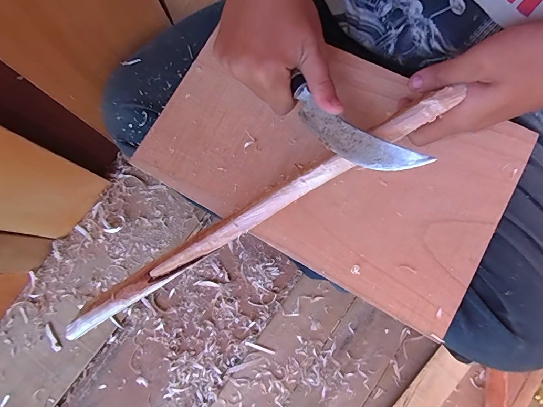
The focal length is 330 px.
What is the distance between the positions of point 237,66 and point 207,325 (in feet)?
1.288

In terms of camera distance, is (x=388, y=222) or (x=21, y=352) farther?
(x=21, y=352)

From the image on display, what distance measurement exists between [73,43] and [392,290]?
405mm

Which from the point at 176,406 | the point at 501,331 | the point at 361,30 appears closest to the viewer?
the point at 501,331

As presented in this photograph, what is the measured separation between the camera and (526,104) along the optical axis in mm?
236

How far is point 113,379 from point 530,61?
0.611 metres

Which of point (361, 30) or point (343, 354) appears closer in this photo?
point (361, 30)

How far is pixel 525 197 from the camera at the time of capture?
316 millimetres

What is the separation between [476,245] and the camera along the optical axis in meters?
0.286

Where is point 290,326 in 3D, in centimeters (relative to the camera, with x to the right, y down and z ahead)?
(2.9, 18.7, 50.3)

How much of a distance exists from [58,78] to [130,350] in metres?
0.384

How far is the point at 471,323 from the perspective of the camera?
0.298 m

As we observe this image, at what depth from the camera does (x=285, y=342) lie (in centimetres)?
50.0

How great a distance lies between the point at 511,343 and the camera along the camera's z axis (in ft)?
0.925

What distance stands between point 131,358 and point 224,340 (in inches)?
5.59

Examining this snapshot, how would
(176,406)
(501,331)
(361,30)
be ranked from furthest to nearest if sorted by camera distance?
(176,406), (361,30), (501,331)

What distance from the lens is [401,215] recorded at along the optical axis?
0.299m

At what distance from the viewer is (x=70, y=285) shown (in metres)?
0.517

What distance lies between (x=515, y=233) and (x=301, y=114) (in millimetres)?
225

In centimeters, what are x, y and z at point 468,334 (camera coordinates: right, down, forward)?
(17.9, 12.0, 30.2)

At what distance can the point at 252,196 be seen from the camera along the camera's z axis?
1.032 ft

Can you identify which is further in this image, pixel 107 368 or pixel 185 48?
pixel 107 368

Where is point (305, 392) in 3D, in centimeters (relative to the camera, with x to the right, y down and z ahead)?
(5.1, 28.0, 49.0)
